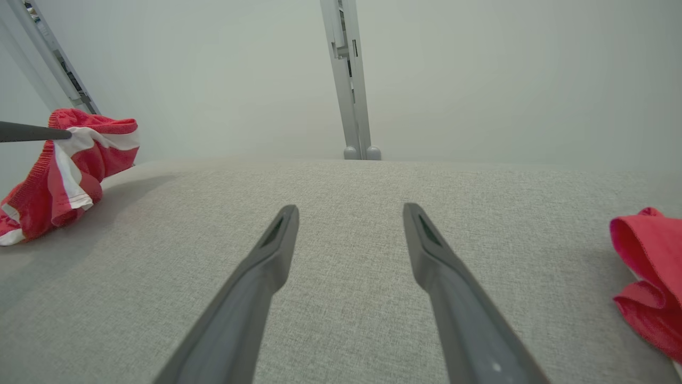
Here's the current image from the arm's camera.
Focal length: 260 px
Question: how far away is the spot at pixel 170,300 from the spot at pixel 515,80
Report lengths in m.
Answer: approx 0.68 m

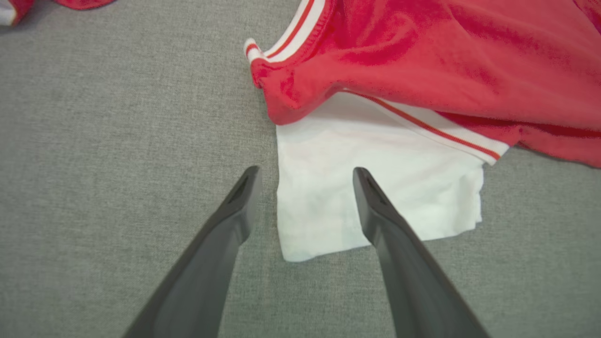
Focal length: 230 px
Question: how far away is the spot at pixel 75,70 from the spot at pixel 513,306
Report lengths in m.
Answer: approx 0.32 m

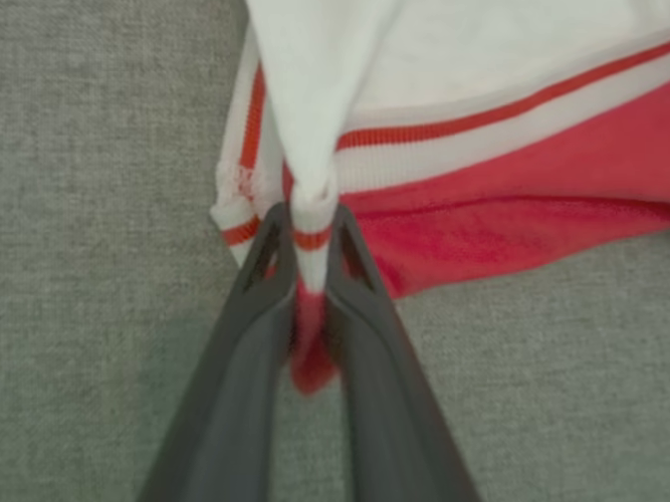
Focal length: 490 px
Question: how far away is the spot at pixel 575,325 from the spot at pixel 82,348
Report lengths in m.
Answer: approx 0.11 m

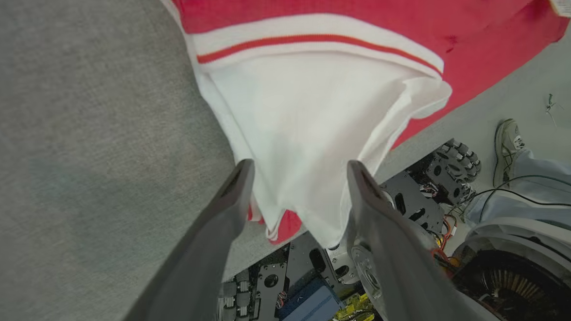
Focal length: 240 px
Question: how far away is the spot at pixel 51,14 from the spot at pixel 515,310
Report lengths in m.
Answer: approx 0.45 m

